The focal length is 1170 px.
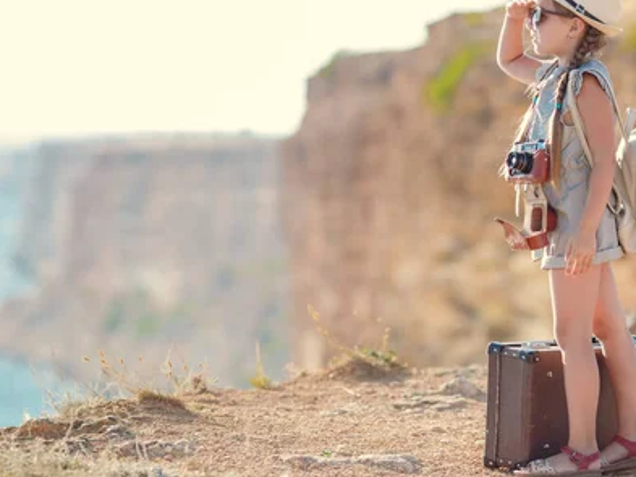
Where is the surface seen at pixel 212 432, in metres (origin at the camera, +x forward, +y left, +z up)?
(4.32, 0.39, -0.72)

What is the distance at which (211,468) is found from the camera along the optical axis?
3799 mm

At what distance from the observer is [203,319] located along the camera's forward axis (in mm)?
73753

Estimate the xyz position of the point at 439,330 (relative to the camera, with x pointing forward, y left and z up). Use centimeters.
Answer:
(2137, -221, -168)

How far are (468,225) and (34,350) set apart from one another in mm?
54232

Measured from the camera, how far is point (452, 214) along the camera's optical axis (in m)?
22.4

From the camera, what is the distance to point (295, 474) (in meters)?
3.78

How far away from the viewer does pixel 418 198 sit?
77.5 feet

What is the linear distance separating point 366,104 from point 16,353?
5115 cm

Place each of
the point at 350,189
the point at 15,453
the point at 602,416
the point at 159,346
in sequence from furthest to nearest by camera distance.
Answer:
1. the point at 159,346
2. the point at 350,189
3. the point at 602,416
4. the point at 15,453

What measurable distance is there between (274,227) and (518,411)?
72.8 m

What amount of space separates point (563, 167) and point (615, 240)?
0.29 meters

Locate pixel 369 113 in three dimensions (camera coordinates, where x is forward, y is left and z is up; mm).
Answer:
(25083, -1115, 2683)

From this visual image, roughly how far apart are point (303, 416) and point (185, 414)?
499 mm

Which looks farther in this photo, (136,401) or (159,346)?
(159,346)

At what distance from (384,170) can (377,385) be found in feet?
65.3

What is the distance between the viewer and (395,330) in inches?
899

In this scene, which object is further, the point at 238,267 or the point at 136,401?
the point at 238,267

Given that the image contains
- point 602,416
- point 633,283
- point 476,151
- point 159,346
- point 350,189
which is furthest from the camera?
point 159,346

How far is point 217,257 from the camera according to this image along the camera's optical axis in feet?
253

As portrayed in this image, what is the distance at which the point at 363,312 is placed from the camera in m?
25.9

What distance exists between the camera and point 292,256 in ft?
101

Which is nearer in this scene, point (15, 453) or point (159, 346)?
point (15, 453)
